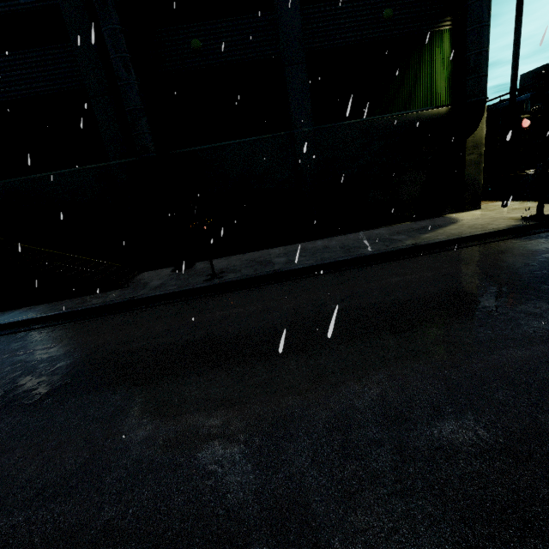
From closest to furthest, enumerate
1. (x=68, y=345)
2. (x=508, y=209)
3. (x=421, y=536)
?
(x=421, y=536) → (x=68, y=345) → (x=508, y=209)

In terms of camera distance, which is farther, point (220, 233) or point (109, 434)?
point (220, 233)

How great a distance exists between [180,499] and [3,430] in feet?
12.4

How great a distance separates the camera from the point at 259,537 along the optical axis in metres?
2.52

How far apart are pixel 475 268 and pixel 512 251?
1898 millimetres

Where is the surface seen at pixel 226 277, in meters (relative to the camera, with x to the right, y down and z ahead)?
(-1.72, 0.11, 9.91)

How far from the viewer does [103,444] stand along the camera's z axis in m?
3.87

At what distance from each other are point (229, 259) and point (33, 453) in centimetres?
944

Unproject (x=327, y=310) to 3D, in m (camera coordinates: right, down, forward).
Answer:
(1.28, 0.87, 6.67)

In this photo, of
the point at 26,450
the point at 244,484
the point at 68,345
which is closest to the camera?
the point at 244,484

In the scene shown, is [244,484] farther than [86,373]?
No

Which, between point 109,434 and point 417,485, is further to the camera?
point 109,434

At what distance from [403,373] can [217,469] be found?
2921 mm

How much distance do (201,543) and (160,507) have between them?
64 centimetres

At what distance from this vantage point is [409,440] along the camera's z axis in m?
3.16

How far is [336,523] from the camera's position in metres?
2.52

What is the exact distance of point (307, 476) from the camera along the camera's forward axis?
2.97 meters

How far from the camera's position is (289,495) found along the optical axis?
2818mm

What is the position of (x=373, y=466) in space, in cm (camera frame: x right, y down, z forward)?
(107, 206, 296)

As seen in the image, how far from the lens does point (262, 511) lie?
2719mm

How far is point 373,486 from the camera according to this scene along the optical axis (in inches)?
109

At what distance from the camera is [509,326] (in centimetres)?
486

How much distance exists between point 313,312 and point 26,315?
10.2 m
